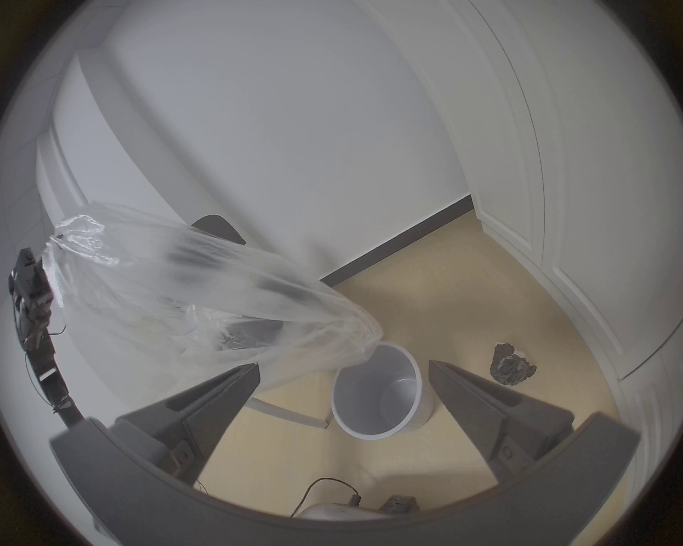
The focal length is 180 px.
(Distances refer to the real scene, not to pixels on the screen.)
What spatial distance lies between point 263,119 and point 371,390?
45.24 inches

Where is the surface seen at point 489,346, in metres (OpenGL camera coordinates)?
(0.453, -0.221, -0.443)

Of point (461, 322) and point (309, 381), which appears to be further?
point (309, 381)

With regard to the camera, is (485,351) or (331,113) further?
(331,113)

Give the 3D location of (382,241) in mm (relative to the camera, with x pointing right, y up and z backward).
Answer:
(236, 178, -1013)

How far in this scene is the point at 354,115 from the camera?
24.91 inches

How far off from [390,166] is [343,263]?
59.4cm

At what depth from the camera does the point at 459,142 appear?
484 millimetres

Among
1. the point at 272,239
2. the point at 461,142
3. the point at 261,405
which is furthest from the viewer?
the point at 272,239

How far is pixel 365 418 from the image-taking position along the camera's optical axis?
43.3 cm

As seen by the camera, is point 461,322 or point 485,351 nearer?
point 485,351

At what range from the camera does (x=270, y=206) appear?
2.918 feet

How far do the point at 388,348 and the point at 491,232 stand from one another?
0.689m

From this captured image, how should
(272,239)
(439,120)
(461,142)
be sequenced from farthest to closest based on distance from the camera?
(272,239)
(439,120)
(461,142)

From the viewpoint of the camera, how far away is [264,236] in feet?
3.260

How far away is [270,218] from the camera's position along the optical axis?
3.047ft

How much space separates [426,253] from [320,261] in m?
0.598

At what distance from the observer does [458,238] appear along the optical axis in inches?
31.89

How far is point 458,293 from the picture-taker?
2.081ft

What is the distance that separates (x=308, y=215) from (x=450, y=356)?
0.873m

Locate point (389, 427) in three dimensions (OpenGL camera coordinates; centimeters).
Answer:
(14.1, -44.5, -42.6)

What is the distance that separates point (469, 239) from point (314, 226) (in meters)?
0.787

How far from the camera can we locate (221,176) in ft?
2.560
